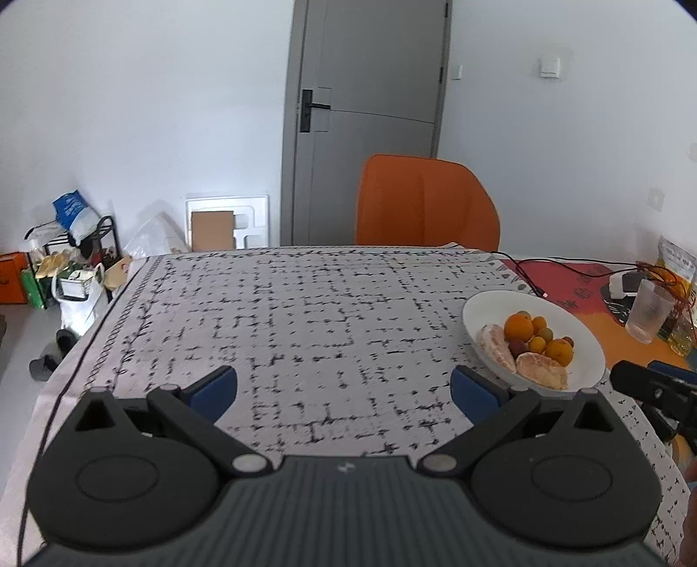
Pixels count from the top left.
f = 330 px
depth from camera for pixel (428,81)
1521 millimeters.
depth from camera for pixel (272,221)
1755 millimeters.
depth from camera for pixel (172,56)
1161 millimeters.
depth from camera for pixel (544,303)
414 millimeters.
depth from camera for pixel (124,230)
1559 millimeters.
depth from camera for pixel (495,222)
896 millimeters.
